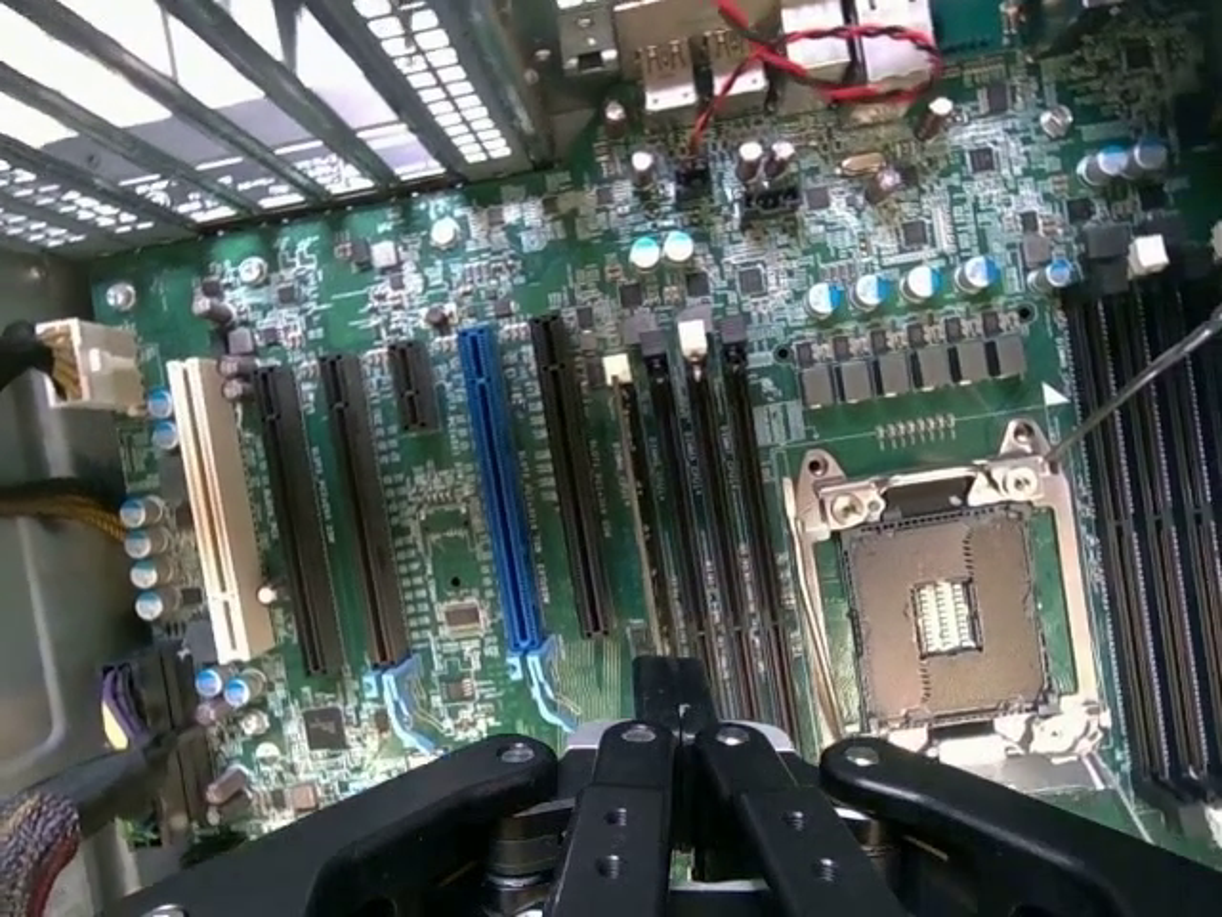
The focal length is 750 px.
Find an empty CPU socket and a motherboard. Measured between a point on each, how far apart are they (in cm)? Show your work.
Empty CPU socket: pixel (949, 602), depth: about 20.8 cm
Motherboard: pixel (461, 287), depth: about 21.6 cm
Gap across the image: about 16.4 cm
Depth gap = 21.6 - 20.8 = 0.8 cm
Straight-line distance = sqrt(gap across the image^2 + depth gap^2) = sqrt(16.4^2 + 0.8^2) = 16.4 cm
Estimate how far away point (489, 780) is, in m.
0.096
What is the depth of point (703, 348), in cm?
19.3
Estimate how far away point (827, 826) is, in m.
0.084
